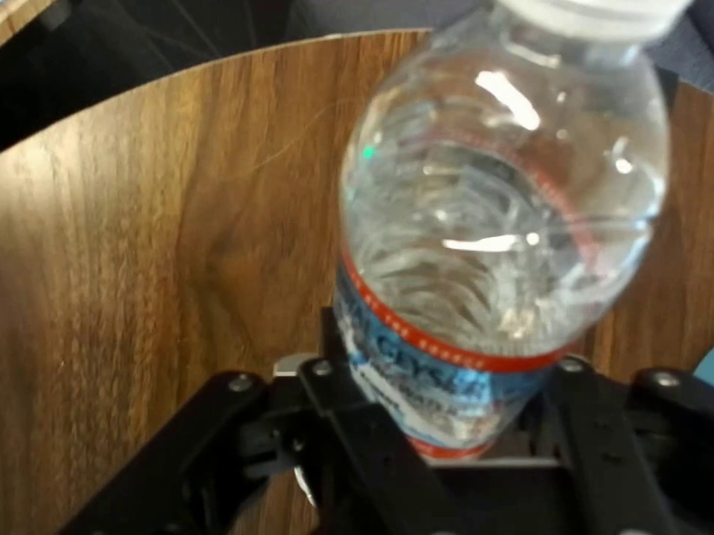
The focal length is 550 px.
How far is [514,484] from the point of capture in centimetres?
9.4

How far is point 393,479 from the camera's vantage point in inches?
3.29

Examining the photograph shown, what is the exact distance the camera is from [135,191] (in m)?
0.21

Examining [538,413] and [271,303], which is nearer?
[538,413]

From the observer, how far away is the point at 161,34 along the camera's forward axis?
3.788ft

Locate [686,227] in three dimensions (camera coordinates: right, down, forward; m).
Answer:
(0.169, -0.021, 0.296)

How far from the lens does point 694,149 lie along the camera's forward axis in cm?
29.8

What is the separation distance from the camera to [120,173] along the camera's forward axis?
0.683 ft

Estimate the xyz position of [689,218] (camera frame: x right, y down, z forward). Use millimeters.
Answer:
(171, -25, 297)

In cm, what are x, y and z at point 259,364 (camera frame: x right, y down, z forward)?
(-4.2, 4.1, 22.8)

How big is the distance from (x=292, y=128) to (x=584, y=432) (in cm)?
17.1

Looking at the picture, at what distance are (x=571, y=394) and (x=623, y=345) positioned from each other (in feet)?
0.64

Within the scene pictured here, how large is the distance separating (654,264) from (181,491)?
27.4 centimetres

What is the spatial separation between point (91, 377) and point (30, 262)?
50mm

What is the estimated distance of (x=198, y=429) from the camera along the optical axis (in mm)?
101

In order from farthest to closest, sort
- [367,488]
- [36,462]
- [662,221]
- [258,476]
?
[662,221] > [36,462] > [258,476] > [367,488]

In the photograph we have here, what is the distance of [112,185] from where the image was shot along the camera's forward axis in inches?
8.17

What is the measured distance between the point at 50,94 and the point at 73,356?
43.21 inches

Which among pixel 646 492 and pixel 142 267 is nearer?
pixel 646 492

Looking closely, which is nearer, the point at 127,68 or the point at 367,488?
the point at 367,488

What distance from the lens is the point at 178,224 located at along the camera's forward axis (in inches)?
8.51

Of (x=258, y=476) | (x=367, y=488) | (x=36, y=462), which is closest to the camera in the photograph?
(x=367, y=488)

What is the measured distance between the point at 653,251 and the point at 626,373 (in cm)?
6.3
